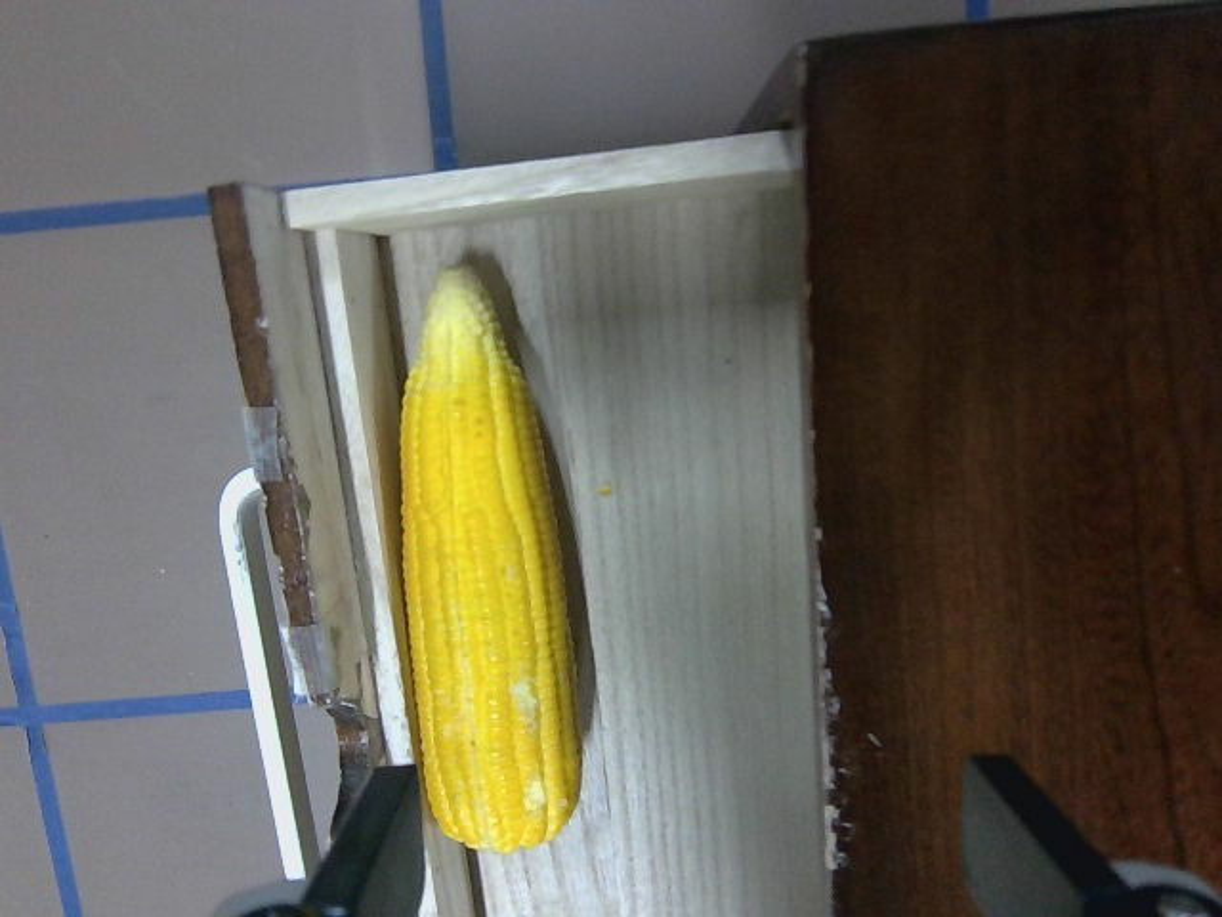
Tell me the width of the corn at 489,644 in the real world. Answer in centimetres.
Approx. 4.7 cm
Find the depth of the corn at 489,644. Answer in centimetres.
Approx. 26.6 cm
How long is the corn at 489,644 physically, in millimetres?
Approx. 187 mm
